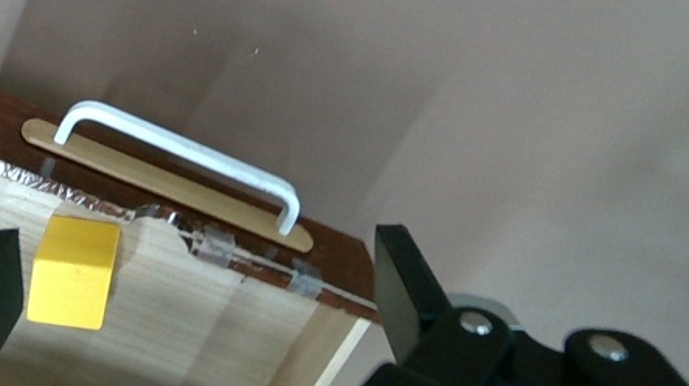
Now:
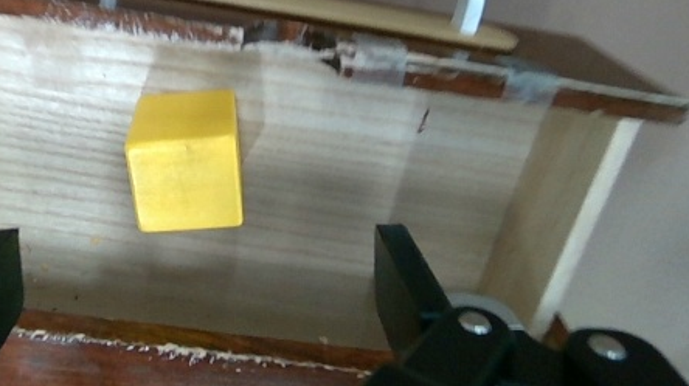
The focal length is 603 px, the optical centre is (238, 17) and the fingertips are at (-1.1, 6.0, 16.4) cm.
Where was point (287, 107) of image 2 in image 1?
[154, 246]
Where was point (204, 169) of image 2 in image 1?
[84, 287]
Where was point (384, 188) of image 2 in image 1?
[208, 315]
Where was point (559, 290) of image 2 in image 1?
out of view
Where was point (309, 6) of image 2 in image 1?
[185, 191]
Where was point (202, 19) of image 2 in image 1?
[111, 200]
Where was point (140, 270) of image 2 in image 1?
[12, 338]
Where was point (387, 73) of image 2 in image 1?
[219, 258]
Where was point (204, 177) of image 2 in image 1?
[83, 292]
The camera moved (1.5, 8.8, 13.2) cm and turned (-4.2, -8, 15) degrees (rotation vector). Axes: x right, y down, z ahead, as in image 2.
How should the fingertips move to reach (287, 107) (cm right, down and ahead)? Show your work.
Match in image 1: (154, 246)
Lens distortion: small
Without the rotation = (154, 246) rotated by (4.2, 8, -15) degrees = (293, 199)
Disparity in y = 199 - 107 = 92 px
Pixels from centre = 199 - 17 = 182 px
Depth = (focal length * move down - pixels from centre * move ahead) / disparity = (603 * 8.8 - 182 * 13.2) / 92 = (5306.4 - 2402.4) / 92 = 2904 / 92 = 31.6 cm
Right of the camera = (x - centre x) * depth / focal length = (287 - 238) * 31.6 / 603 = 2.6 cm
Down from the camera = (y - centre y) * depth / focal length = (107 - 17) * 31.6 / 603 = 4.7 cm
Offset = (right, down, depth) - fingertips = (2.6, 4.7, 31.6) - (-1.1, 6.0, 16.4) = (3.7, -1.3, 15.2) cm
Between the fingers? no
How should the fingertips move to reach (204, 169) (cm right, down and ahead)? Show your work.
Match in image 1: (84, 287)
Lens distortion: small
Without the rotation = (84, 287) rotated by (4.2, 8, -15) degrees = (239, 250)
Disparity in y = 250 - 169 = 81 px
Pixels from centre = 250 - 17 = 233 px
Depth = (focal length * move down - pixels from centre * move ahead) / disparity = (603 * 8.8 - 233 * 13.2) / 81 = (5306.4 - 3075.6) / 81 = 2230.8 / 81 = 27.5 cm
Right of the camera = (x - centre x) * depth / focal length = (204 - 238) * 27.5 / 603 = -1.6 cm
Down from the camera = (y - centre y) * depth / focal length = (169 - 17) * 27.5 / 603 = 6.9 cm
Offset = (right, down, depth) - fingertips = (-1.6, 6.9, 27.5) - (-1.1, 6.0, 16.4) = (-0.5, 0.9, 11.1) cm
Between the fingers? no
